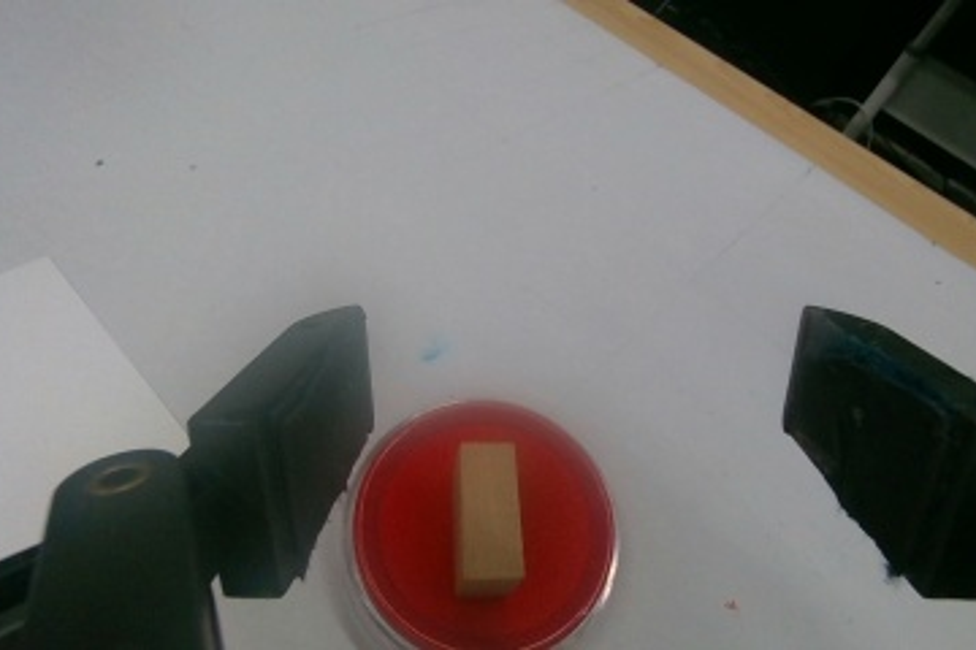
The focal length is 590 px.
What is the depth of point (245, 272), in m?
0.219
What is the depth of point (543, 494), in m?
0.179
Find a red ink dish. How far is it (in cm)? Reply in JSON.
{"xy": [413, 613], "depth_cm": 15.0}
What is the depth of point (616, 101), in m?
0.348
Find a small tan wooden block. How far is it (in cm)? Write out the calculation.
Location: (489, 507)
Endpoints: (490, 442), (490, 594)
Size in pixels = 594 - 442 = 152 px
Real size ≈ 3.7 cm
Depth = focal length × real size / size in pixels = 590 × 3.7 / 152 = 14.4 cm
